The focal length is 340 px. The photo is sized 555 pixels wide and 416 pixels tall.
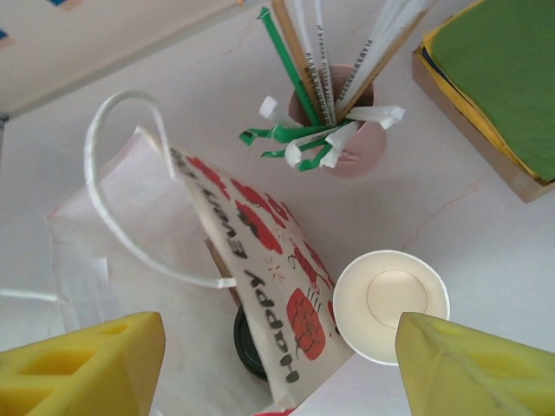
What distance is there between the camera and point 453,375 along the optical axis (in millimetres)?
65

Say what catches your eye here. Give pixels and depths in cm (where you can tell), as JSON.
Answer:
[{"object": "takeout coffee", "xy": [249, 347]}, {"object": "pink cup", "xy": [364, 155], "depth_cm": 38.5}, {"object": "stirrer wrappers", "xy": [379, 48], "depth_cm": 30.3}, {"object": "paper bag", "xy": [261, 229], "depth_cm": 27.8}]

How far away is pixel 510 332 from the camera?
34.7 centimetres

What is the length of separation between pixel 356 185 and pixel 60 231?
32.8 cm

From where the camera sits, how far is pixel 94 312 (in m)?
0.26

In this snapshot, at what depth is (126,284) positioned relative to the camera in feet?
0.98

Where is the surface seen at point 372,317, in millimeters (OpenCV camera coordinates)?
(102, 116, 359)

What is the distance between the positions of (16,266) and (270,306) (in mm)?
701

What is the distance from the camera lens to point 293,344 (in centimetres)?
20.3

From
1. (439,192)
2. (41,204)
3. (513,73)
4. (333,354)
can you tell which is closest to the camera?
(333,354)

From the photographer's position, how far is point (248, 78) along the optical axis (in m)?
0.54

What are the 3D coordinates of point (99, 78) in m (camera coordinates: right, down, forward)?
(-0.365, -0.268, 0.698)

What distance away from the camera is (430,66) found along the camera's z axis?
38.6cm

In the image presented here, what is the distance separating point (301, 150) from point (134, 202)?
156 millimetres

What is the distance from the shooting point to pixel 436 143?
1.352 feet

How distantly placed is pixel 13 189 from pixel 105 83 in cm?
31.3

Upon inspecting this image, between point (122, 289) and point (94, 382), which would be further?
point (122, 289)
